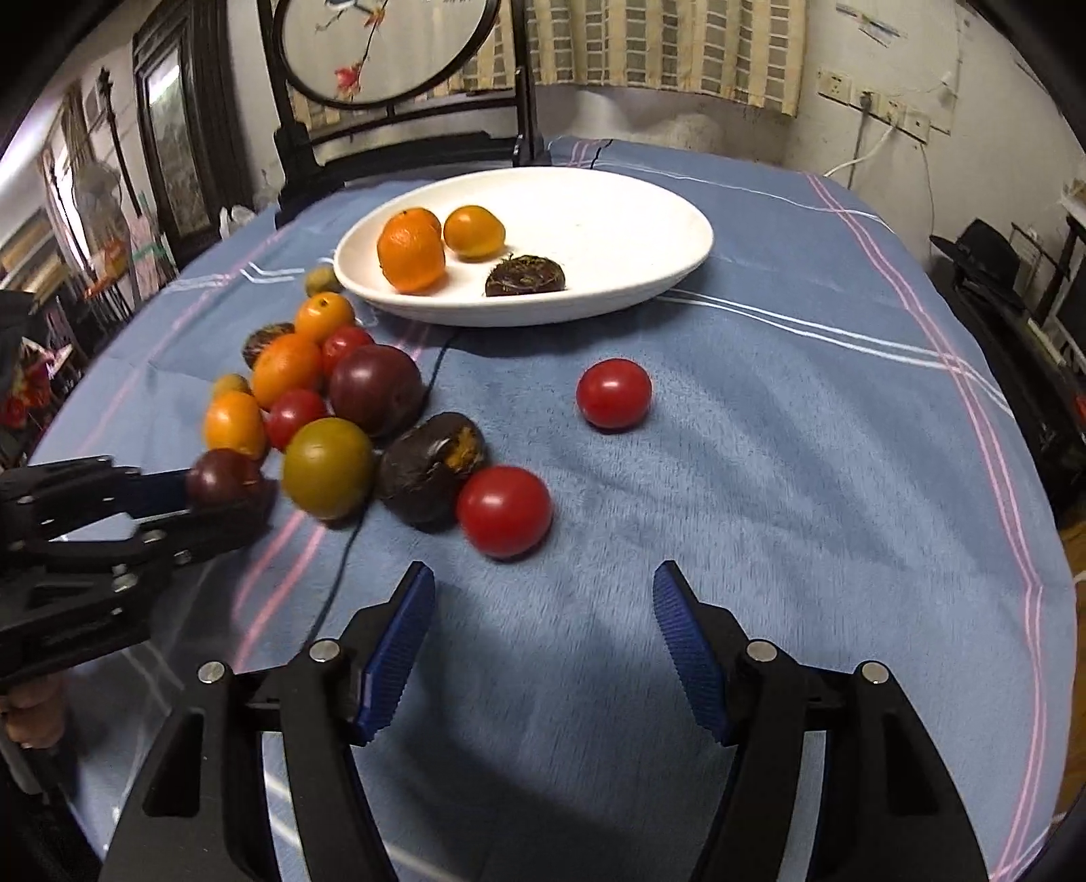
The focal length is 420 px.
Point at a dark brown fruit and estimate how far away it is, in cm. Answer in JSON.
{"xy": [424, 469], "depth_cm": 12.8}
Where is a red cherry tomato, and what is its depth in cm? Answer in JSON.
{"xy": [503, 507], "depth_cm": 12.4}
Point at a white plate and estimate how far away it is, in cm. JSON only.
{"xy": [620, 237], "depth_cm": 27.1}
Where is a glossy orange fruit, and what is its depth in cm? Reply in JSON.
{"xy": [288, 362], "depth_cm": 17.2}
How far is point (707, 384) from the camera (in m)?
0.182
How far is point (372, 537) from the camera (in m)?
0.144
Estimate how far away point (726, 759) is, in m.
0.092
